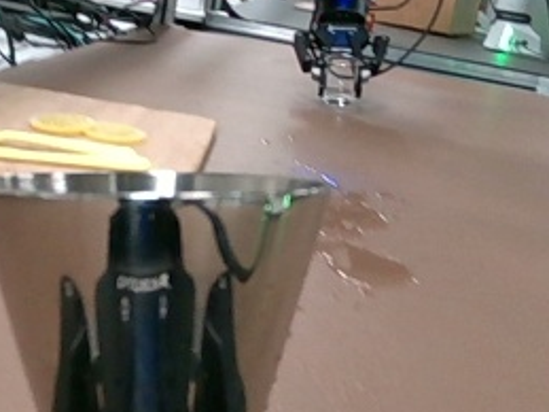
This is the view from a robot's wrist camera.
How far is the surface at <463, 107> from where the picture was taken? 139.7 centimetres
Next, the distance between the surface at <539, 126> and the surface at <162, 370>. 134.9 centimetres
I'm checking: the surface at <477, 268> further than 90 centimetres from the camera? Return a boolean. false
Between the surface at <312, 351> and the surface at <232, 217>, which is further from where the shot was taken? the surface at <312, 351>
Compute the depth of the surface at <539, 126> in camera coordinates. 136.0 centimetres
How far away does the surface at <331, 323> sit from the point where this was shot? 46.5 centimetres
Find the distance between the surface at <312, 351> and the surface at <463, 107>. 104.3 centimetres
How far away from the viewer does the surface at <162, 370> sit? 9.5 centimetres
